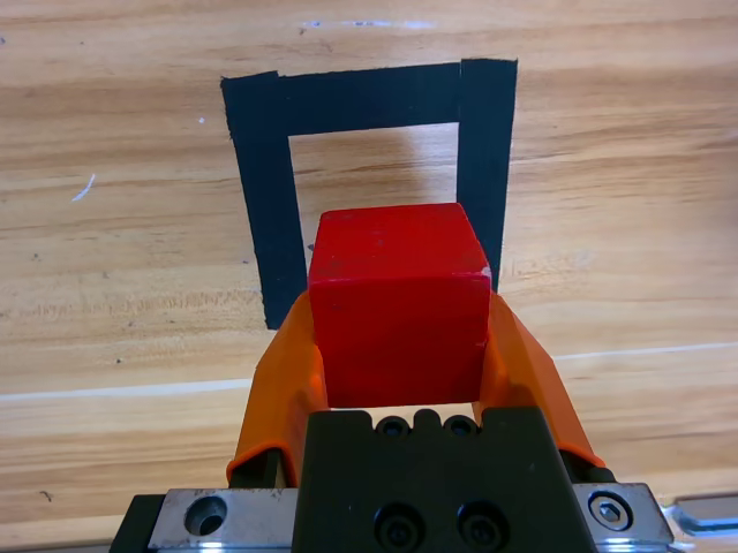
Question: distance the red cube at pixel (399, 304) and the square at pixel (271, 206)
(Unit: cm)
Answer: 9.0 centimetres

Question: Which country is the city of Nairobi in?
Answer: Kenya

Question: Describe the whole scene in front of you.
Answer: My gripper's two orange fingers are holding a red block above a light wooden surface. Beyond the block, black strips form a square outline on the wood. The surface also has a few pale marks and a thin white line running across it.

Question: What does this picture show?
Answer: It shows a gripper with orange fingers holding a red block near a black square outline on a wooden surface.

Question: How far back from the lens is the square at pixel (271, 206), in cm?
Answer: 17.6 centimetres

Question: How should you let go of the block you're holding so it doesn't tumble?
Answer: Lower it to the surface, then open gently.

